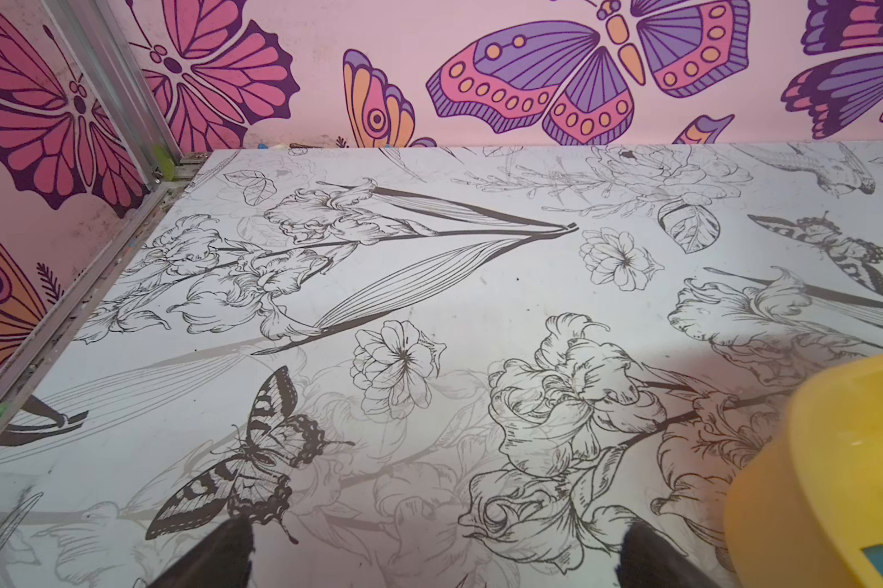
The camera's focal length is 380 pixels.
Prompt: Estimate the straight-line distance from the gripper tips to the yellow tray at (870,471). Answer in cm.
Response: 21.3 centimetres.

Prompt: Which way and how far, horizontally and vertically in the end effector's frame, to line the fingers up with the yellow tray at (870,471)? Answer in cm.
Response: Right by 19.8 centimetres, then down by 4.5 centimetres.

